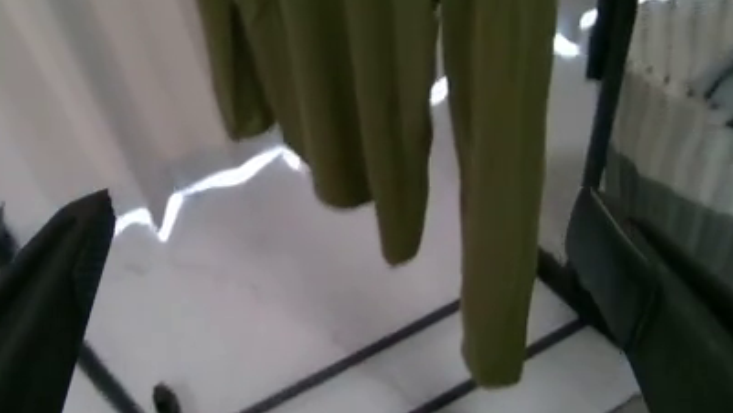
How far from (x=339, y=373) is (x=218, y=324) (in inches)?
10.53

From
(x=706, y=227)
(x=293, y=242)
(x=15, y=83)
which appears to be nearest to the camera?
(x=706, y=227)

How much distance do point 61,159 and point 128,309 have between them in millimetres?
345

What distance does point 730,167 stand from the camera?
29.48 inches

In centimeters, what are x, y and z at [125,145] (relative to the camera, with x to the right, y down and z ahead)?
(-50.9, -12.8, 120.9)

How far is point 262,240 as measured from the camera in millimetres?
1276

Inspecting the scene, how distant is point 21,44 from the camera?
1.019 metres

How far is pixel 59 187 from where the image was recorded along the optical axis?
1.213m

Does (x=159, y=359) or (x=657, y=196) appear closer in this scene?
(x=657, y=196)

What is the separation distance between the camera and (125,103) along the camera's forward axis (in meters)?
1.191

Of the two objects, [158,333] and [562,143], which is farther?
[562,143]

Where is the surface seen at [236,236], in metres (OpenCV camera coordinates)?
(-0.289, 0.068, 1.291)

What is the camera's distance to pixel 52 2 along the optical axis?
3.284 ft

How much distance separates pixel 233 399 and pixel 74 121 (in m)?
0.640

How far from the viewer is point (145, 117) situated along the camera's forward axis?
1.254m

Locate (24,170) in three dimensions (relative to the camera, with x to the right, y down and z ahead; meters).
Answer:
(-0.706, -0.074, 1.156)

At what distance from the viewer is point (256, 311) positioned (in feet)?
3.744

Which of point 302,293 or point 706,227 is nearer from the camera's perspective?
point 706,227

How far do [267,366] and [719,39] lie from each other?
2.874 feet

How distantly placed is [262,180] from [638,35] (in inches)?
32.68

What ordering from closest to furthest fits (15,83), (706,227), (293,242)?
(706,227) → (15,83) → (293,242)

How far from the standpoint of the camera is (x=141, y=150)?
1.256 metres

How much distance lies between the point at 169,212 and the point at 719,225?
3.449 feet
